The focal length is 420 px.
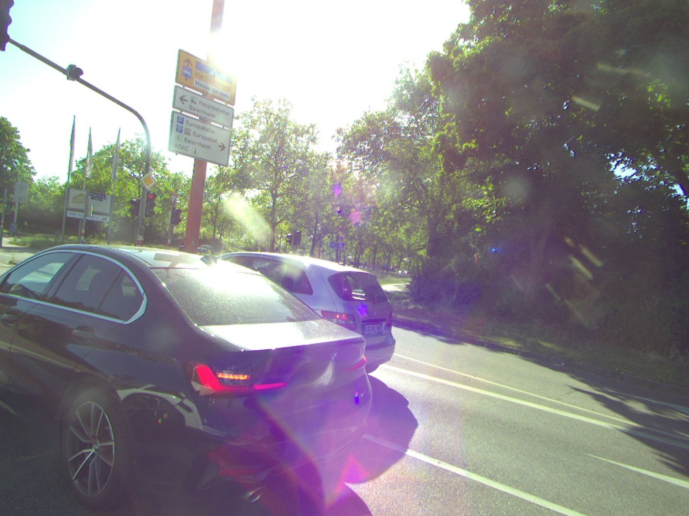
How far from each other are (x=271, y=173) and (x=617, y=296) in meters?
26.9

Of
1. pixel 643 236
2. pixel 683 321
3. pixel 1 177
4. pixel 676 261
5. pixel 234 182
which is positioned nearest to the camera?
pixel 683 321

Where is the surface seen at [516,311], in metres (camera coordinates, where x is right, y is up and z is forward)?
(5.58, -1.67, 13.75)

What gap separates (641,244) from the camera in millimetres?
15175

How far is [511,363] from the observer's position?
30.5 ft

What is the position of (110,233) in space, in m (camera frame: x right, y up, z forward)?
(-38.81, 3.93, 70.36)

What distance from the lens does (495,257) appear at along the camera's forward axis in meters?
17.5

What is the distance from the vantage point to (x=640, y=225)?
598 inches

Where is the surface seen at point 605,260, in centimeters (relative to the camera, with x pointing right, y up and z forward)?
(890, -9, 1456)

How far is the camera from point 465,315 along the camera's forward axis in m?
14.8

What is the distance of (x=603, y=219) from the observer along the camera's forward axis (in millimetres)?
15093

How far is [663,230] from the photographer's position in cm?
1402

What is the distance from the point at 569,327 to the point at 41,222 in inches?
2725

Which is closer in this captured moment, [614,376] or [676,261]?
[614,376]

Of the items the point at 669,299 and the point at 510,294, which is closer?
the point at 669,299

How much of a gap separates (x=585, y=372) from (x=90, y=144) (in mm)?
39903

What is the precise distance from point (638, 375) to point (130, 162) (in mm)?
40465

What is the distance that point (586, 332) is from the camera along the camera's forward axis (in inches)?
472

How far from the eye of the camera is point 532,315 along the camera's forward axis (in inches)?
539

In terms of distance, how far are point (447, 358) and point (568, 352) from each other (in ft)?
13.1

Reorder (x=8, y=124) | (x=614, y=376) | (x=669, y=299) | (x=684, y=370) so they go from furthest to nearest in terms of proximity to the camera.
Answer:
(x=8, y=124) > (x=669, y=299) > (x=684, y=370) > (x=614, y=376)

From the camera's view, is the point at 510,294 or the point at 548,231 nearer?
the point at 548,231

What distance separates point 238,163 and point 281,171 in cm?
379
